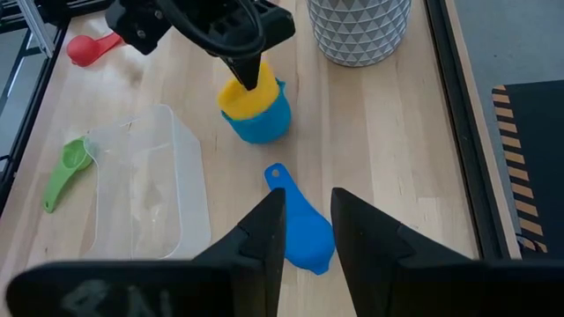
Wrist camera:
Farther one, the surface at (x=148, y=185) or the surface at (x=166, y=45)?

surface at (x=166, y=45)

How far does the camera sit from the surface at (x=58, y=190), in inches? Leave out the unit.

17.7

How far is the surface at (x=523, y=96) from the surface at (x=58, y=190), in inches? Leave out the unit.

52.9

Which one is farther, camera-wise: the surface at (x=9, y=125) or the surface at (x=375, y=270)?

surface at (x=9, y=125)

How much farther from the camera is the surface at (x=523, y=96) than the surface at (x=452, y=18), in inches? Leave out the unit.

23.8

Straight-line distance, the surface at (x=375, y=270) to the surface at (x=452, y=18), in inches? Leave out the unit.

17.1

